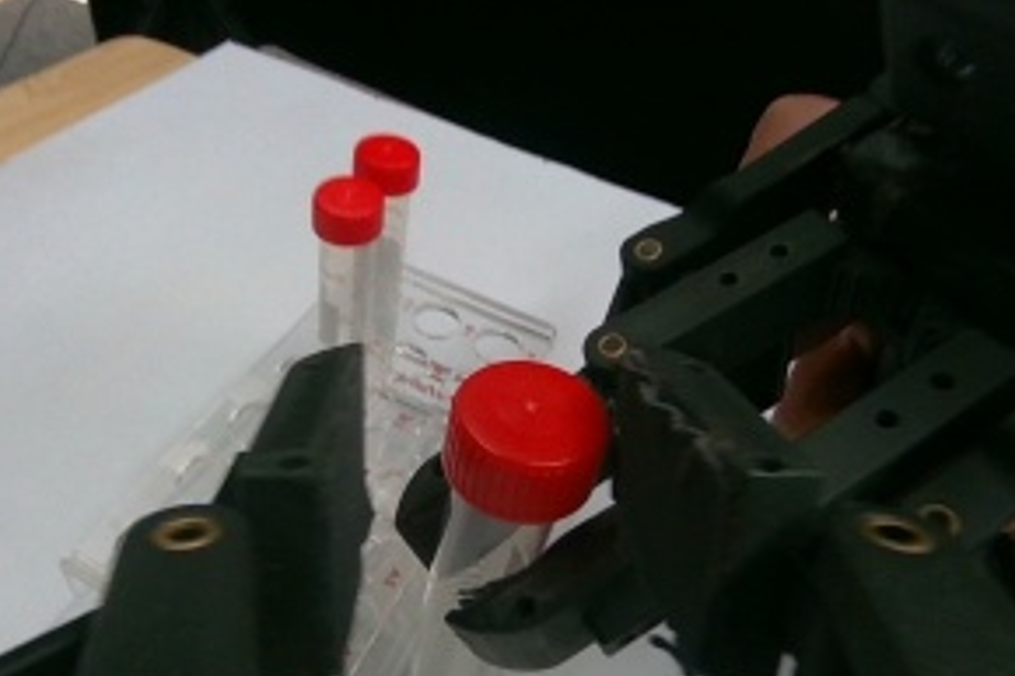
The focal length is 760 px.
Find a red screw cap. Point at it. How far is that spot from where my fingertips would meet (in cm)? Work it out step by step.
Where the fingertips would meet: at (488, 434), depth ~ 11.4 cm
Red screw cap: at (348, 197), depth ~ 21.6 cm
Forward = object depth - fingertip depth = 21.6 - 11.4 = 10.2 cm
Right of the fingertips ~ -3.1 cm
Down from the fingertips ~ -6.0 cm
Distance = sqrt(forward**2 + right**2 + down**2) = sqrt(10.2**2 + (-3.1)**2 + (-6.0)**2) = 12.2 cm
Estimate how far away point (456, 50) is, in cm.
108.2
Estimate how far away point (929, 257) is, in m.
0.130
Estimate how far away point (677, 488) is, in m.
0.080
